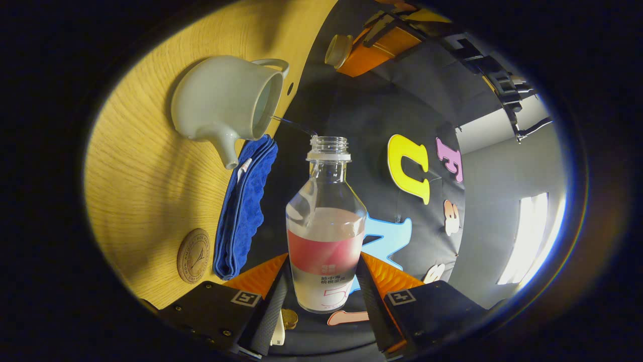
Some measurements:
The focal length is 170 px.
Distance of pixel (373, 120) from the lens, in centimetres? 56.2 centimetres
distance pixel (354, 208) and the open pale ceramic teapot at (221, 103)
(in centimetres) 10.8 centimetres
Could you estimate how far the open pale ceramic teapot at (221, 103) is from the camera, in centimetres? 6.8 centimetres
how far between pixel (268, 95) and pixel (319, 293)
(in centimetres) 18.2 centimetres
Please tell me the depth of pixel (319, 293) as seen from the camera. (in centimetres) 9.8 centimetres
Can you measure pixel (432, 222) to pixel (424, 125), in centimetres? 55.4 centimetres
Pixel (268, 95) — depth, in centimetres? 10.8 centimetres
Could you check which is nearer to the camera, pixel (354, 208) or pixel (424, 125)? pixel (354, 208)
